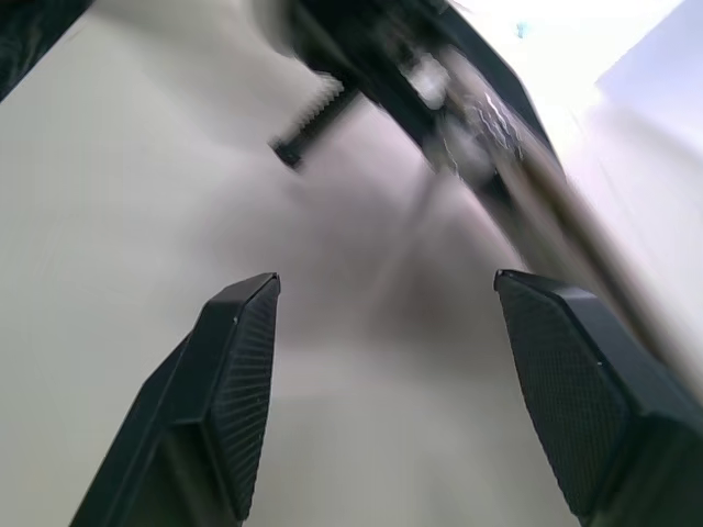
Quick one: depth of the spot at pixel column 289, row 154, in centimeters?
About 16.2 centimeters.
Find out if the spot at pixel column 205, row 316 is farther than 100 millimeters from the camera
No.
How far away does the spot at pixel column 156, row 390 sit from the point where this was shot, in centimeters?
About 6.2 centimeters.
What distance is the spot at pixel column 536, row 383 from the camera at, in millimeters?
About 80 millimeters.
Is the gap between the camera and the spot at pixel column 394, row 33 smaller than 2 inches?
No.
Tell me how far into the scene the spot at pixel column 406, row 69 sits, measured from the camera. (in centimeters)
About 12.6 centimeters.
